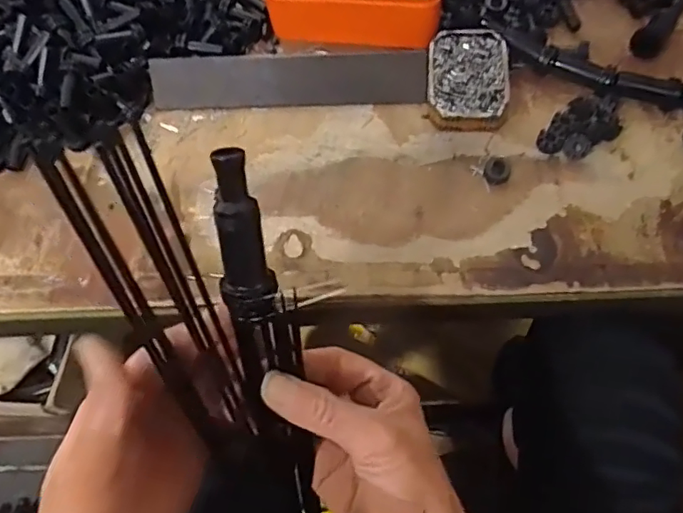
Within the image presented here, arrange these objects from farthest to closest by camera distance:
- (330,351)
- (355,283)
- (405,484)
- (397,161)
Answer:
(397,161) → (355,283) → (330,351) → (405,484)

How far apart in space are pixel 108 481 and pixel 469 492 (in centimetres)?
80.8

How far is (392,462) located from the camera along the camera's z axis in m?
0.262

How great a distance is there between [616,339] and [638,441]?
2.82 inches

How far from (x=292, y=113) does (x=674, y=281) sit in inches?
12.04

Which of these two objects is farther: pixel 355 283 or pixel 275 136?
pixel 275 136

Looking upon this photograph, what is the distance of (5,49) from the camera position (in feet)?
1.496

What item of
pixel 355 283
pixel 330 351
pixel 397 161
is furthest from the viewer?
pixel 397 161

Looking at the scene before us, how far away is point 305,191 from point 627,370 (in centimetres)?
26.9

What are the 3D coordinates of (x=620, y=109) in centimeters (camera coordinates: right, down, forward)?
(21.5, -11.3, 41.9)

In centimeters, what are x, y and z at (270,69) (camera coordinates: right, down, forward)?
(-5.5, -14.7, 44.9)

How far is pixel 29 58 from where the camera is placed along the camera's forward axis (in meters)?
0.449

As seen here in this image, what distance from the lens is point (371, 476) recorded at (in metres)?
0.261

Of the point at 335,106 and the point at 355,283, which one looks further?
the point at 335,106

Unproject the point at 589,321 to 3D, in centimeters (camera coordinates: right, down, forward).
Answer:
(18.9, 4.9, 41.6)

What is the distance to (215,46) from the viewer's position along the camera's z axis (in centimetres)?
46.9

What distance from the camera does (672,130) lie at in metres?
0.405

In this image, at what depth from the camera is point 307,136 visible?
0.443 metres

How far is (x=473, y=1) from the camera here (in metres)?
0.457

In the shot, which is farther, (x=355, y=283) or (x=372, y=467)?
(x=355, y=283)

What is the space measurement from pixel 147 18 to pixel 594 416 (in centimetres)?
46.6

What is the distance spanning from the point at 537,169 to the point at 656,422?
0.646 feet

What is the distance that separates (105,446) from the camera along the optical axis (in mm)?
245
